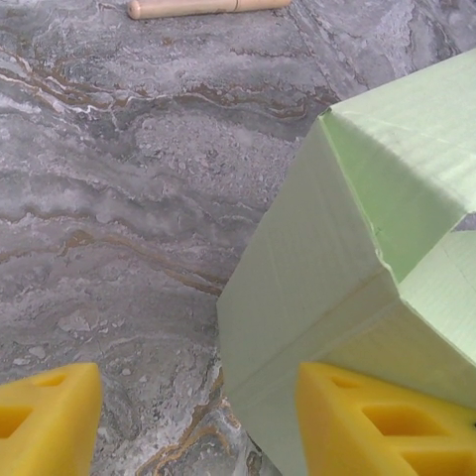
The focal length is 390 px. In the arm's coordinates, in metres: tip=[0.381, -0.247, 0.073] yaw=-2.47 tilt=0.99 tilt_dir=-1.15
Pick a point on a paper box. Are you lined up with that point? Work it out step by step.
Paper box: pixel (353, 278)
Going straight down, the gripper lands at: (140, 406)
Error right in the picture ≈ 0.019 m
Error up in the picture ≈ 0.016 m
Picture right, in the arm's axes = (cos(yaw), sin(yaw)) = (cos(-2.47), sin(-2.47)) = (-0.783, -0.622)
Picture up, in the arm's axes = (-sin(yaw), cos(yaw)) = (0.622, -0.783)
Move = error right × picture right + error up × picture up = 0.019 × (-0.783, -0.622) + 0.016 × (0.622, -0.783) = (-0.005, -0.024) m
Target = tip + move = (0.381, -0.247) + (-0.005, -0.024) = (0.376, -0.271) m
Length of the move = √((-0.005)² + (-0.024)²) = 0.025 m
Lined up (within 0.02 m)? 0.025 ≥ 0.02, so no
